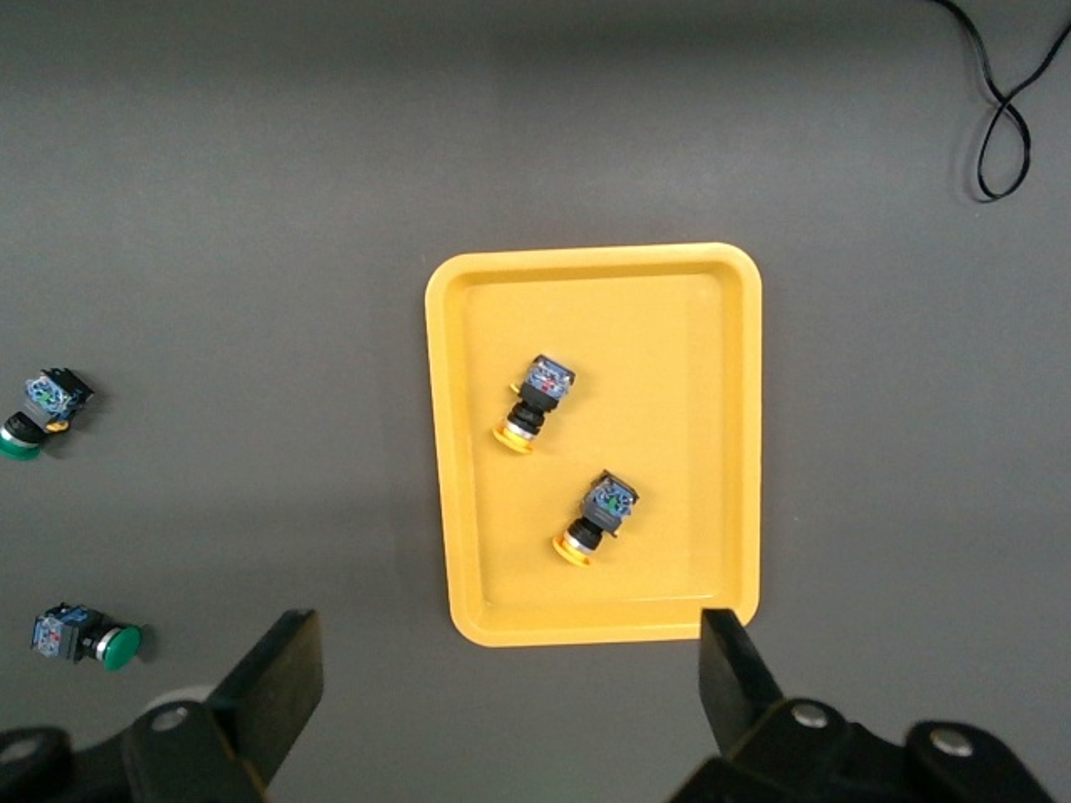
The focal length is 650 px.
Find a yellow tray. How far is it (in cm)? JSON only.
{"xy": [656, 325], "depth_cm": 54.0}
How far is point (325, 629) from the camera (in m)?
0.592
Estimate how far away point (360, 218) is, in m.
0.529
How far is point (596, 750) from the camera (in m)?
0.609
